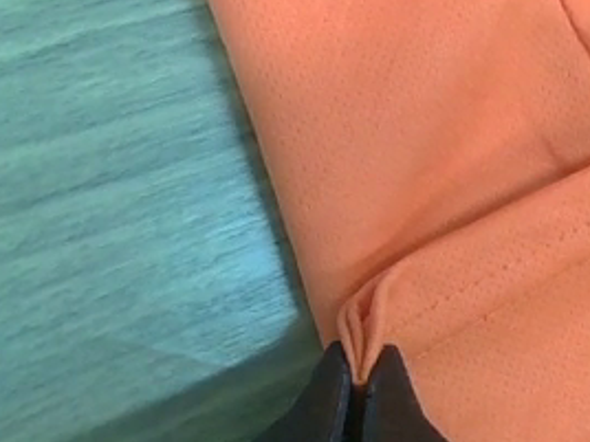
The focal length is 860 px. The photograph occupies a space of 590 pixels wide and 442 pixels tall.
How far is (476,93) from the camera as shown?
0.545 ft

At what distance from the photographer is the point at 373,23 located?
0.534ft

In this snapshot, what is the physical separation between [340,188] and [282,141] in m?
0.013

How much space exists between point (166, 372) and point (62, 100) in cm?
5.0

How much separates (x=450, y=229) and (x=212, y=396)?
53mm

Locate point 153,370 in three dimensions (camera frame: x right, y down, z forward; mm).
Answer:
(-24, 26, 152)

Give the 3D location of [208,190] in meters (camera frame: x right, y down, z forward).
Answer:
(-0.015, -0.005, 0.158)

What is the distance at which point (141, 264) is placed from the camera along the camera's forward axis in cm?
15.3

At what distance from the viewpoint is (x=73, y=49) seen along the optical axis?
15.4cm

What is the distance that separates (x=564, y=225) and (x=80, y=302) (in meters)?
0.089

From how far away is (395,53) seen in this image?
0.534 ft

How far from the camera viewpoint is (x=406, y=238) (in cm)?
16.0

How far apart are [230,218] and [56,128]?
0.033 metres

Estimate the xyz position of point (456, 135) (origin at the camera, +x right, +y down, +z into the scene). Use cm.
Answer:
(3.1, -1.6, 16.5)

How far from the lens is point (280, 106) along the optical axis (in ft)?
0.518

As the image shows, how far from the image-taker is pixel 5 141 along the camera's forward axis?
14.9cm

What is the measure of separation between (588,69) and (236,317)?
0.086 metres

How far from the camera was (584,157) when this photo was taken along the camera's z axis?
0.554 feet
